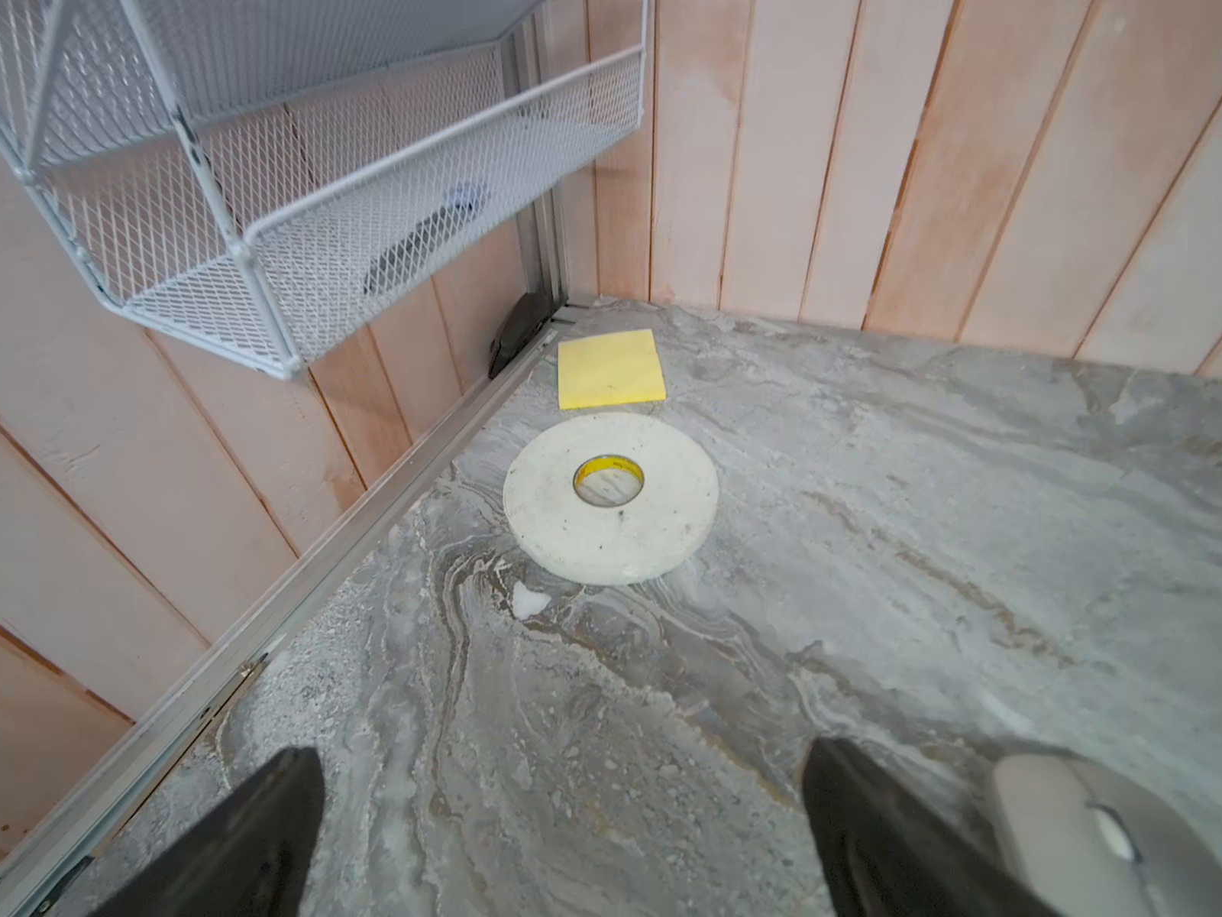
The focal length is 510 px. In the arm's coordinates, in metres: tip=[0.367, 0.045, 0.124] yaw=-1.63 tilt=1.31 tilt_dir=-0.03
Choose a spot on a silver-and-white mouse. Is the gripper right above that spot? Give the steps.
Silver-and-white mouse: at (1104, 851)
Spot straight below the gripper: (600, 901)
Error right in the image ≈ 0.150 m
Error up in the image ≈ 0.004 m
Image right, in the arm's axes = (cos(yaw), sin(yaw)) = (cos(-1.63), sin(-1.63)) = (-0.059, -0.998)
Image up, in the arm's axes = (-sin(yaw), cos(yaw)) = (0.998, -0.059)
Move = error right × image right + error up × image up = 0.150 × (-0.059, -0.998) + 0.004 × (0.998, -0.059) = (-0.005, -0.150) m
New position = tip + move = (0.367, 0.045) + (-0.005, -0.150) = (0.362, -0.105) m
Length of the move = √((-0.005)² + (-0.150)²) = 0.150 m
Lined up (within 0.02 m)? 0.150 ≥ 0.02, so no
